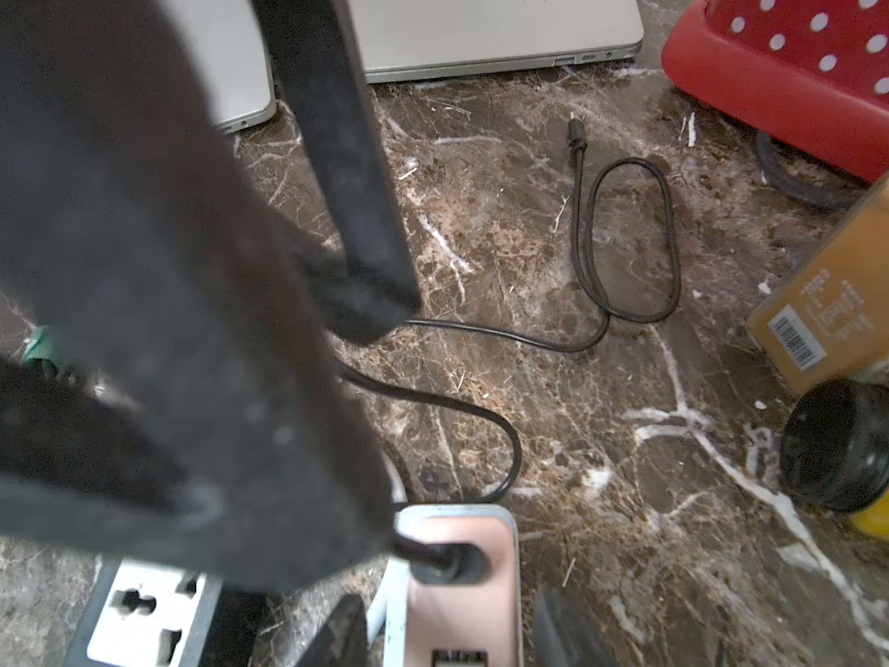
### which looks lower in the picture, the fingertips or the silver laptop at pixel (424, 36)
In the picture, the fingertips appear lower than the silver laptop at pixel (424, 36).

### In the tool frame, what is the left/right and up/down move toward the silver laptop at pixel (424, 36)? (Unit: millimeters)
Go 22mm left and 147mm up.

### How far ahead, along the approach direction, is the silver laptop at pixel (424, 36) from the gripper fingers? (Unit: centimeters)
Approximately 28.1cm.

